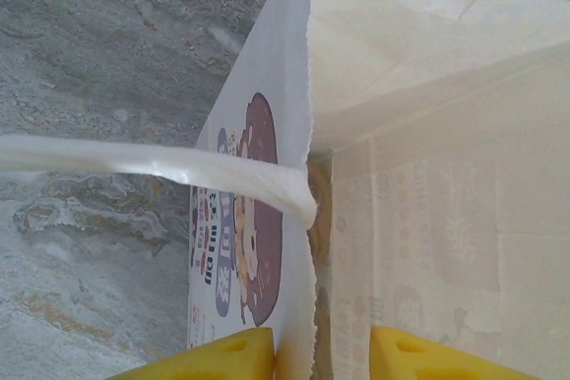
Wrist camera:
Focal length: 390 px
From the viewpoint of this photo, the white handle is 3 inches away.
